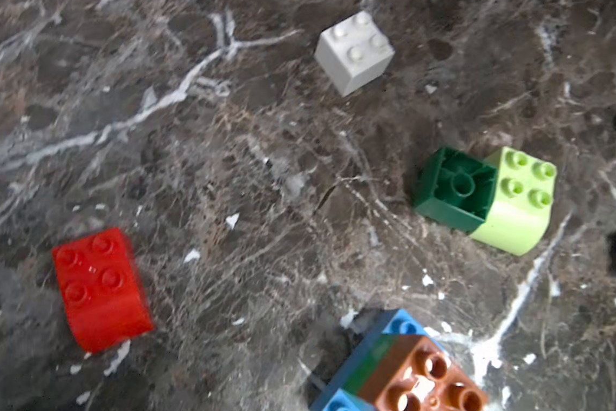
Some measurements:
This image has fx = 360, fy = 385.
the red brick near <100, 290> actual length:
0.05 m.
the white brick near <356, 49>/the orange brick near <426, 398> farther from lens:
The white brick.
